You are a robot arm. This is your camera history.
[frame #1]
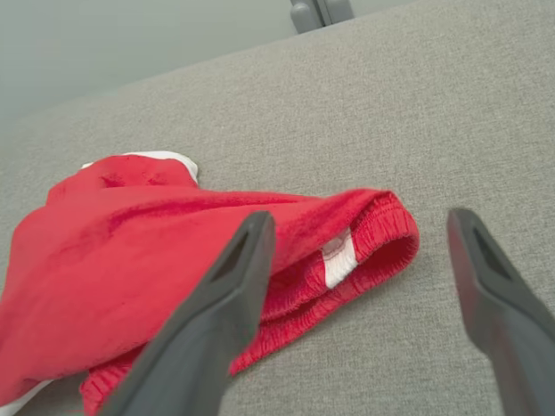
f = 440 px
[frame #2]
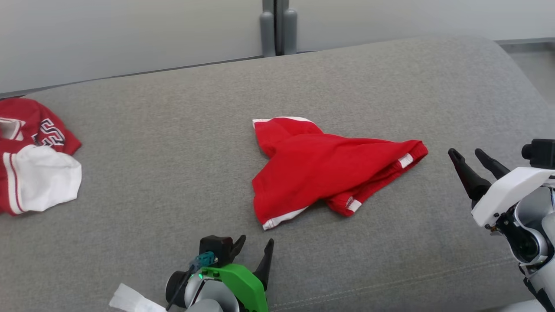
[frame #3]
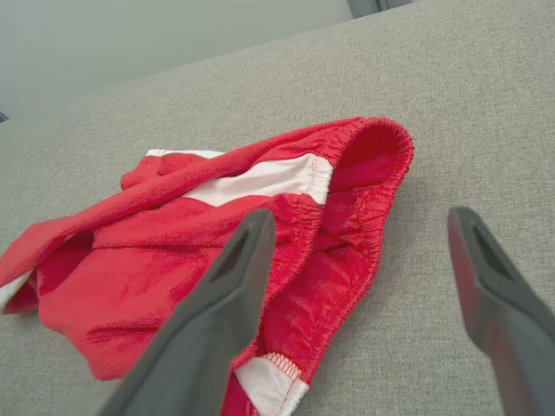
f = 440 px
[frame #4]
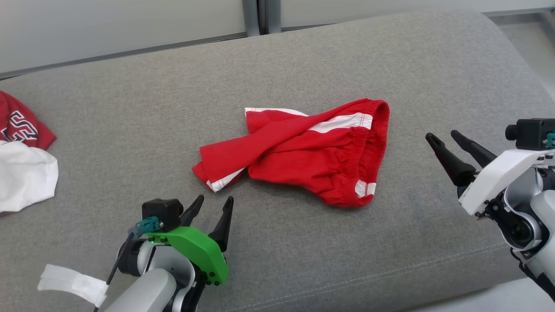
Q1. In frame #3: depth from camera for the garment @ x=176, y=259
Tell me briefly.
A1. Around 27 cm.

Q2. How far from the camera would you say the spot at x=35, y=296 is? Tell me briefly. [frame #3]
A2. It's 33 cm away.

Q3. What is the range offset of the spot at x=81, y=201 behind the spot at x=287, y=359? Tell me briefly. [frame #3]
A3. 18 cm.

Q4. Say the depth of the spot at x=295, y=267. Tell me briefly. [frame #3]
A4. The camera is 23 cm from the spot at x=295, y=267.

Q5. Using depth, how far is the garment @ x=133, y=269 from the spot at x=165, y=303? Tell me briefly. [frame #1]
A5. Around 3 cm, point to point.

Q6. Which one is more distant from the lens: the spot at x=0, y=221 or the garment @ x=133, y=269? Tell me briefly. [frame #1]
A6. The spot at x=0, y=221 is farther.

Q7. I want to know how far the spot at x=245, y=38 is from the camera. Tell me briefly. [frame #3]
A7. 87 cm or so.

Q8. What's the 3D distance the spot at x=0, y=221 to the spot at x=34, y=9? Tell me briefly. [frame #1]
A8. Best guess: 60 cm.

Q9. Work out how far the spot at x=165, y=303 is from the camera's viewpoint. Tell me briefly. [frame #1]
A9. I'd estimate 23 cm.

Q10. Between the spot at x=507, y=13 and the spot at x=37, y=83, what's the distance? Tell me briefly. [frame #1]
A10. ~96 cm

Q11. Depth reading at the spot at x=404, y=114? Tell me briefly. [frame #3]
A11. Its depth is about 30 cm.

